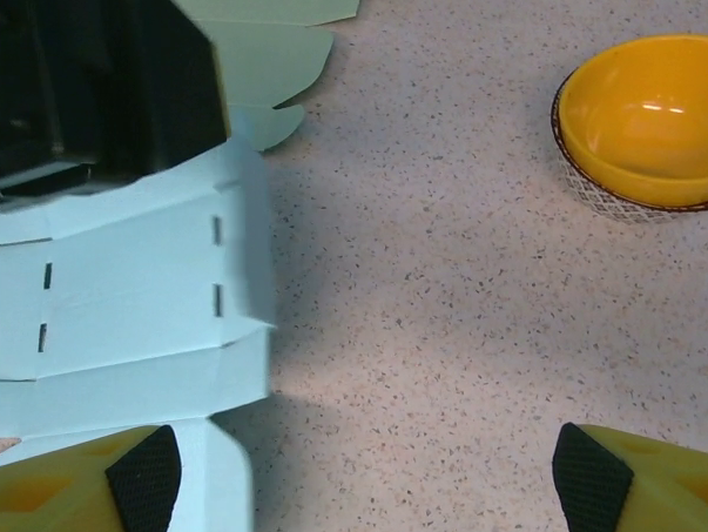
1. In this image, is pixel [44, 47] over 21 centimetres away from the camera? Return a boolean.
False
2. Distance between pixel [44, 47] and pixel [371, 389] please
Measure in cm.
About 23.2 centimetres.
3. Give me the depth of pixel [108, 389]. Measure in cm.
About 28.9 centimetres.
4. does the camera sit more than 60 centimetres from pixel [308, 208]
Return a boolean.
False
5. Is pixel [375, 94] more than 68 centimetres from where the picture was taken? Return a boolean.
False
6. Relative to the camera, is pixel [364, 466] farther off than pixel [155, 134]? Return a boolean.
True
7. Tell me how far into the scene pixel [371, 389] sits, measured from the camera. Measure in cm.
About 28.0 centimetres.
